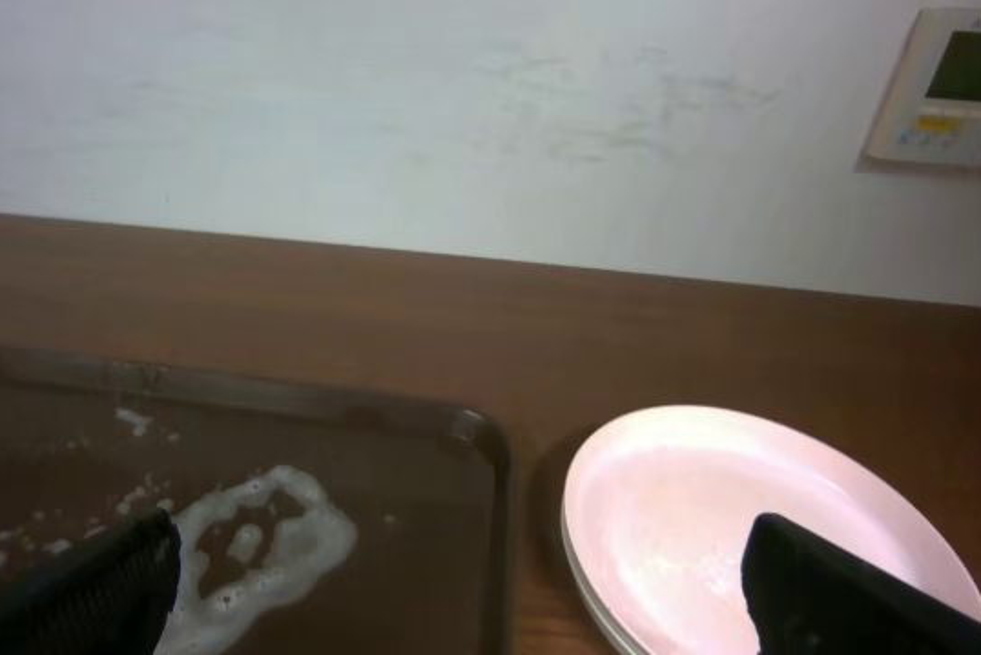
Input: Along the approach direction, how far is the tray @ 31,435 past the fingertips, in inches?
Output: approx. 8 in
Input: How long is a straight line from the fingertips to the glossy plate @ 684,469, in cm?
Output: approx. 30 cm
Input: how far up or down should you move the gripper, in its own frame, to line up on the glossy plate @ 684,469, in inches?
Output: 6 in down
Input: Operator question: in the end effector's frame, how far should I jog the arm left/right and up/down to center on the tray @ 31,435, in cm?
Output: 25 cm left, 13 cm down
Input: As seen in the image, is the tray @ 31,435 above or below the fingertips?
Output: above
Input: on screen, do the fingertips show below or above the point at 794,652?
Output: above
